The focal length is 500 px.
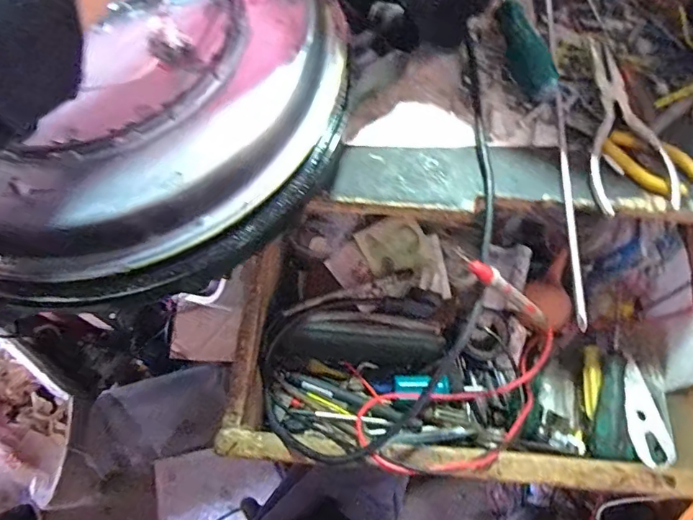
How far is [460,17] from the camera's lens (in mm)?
407

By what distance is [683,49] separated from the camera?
0.421 metres

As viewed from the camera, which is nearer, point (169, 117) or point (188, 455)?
point (169, 117)

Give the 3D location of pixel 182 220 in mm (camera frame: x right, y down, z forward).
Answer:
(-97, -23, 298)

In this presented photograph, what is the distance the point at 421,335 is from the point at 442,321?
0.053 m

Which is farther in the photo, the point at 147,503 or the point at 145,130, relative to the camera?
the point at 147,503

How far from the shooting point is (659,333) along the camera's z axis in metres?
0.472

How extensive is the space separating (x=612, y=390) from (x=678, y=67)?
27.8 centimetres

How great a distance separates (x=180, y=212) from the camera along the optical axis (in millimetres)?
294

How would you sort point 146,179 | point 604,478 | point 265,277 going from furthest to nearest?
point 265,277 > point 604,478 > point 146,179

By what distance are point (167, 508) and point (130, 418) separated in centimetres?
20.4

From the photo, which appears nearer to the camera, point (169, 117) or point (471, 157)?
point (169, 117)

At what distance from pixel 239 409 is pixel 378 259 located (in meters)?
0.187

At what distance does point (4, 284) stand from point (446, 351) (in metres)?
0.371

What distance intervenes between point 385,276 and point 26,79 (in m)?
0.330

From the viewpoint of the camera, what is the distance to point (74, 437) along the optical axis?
918mm

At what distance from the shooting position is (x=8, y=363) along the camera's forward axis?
0.959m

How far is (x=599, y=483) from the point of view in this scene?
1.200ft

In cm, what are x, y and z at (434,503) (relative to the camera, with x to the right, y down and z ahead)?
(17.6, 48.7, 102.4)

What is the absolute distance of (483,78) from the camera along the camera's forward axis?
0.411m

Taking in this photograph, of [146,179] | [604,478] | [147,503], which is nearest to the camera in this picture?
[146,179]

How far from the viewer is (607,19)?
1.431ft

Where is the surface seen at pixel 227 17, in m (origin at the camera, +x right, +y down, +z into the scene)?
(-0.077, -0.156, 0.321)
